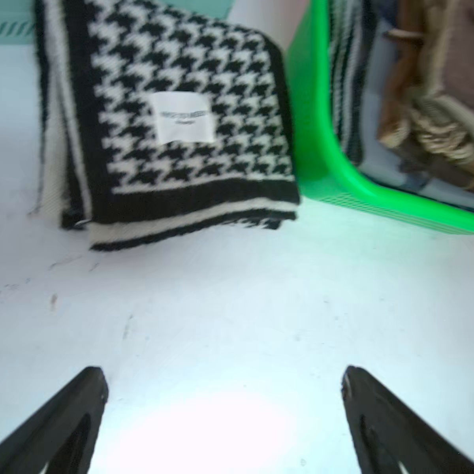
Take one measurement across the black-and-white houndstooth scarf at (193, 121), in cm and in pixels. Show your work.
Real span ≈ 21.3 cm
Endpoints: (43, 125), (290, 120)
Span in the image = √((290 - 43)² + (125 - 120)²) = 247 px
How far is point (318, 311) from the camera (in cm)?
28.0
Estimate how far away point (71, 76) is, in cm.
17.8
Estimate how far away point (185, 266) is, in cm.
23.6
